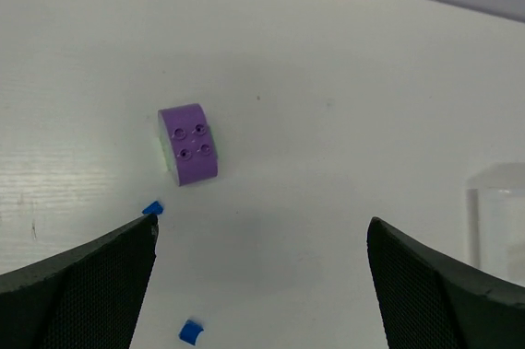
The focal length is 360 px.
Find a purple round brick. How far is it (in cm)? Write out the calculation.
Position in the image: (185, 134)
Endpoints: (177, 107), (198, 180)
Apparent span = √((198 - 177)² + (180 - 107)²) = 76 px
Actual span ≈ 6.0 cm
Distance = focal length · actual span / apparent span = 360 · 6.0 / 76 = 28.4 cm
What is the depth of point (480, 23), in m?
0.488
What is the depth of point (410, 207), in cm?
43.1
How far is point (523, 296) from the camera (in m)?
0.070
